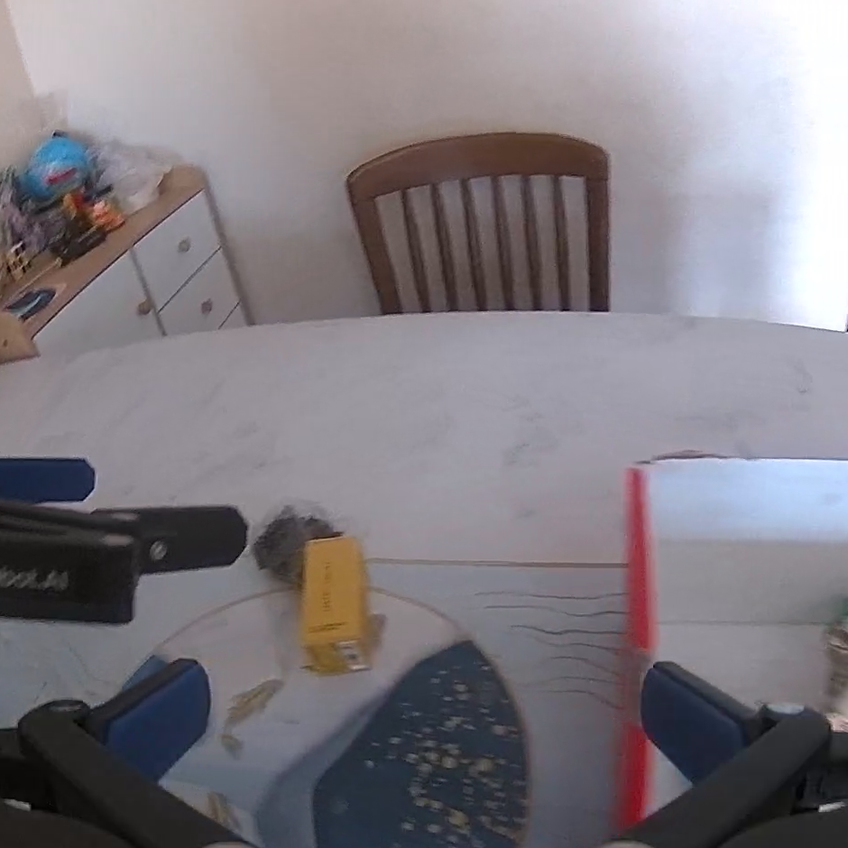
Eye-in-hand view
<question>Is the box near [336, 634]'s width under 1 cm? True or false?</question>
<answer>False</answer>
<question>How long is the box near [336, 634] in reality?</question>
<answer>Best guess, 7.6 cm.</answer>
<question>What is the distance between the camera and the box near [336, 634]?</question>
<answer>It's 33.0 cm away.</answer>
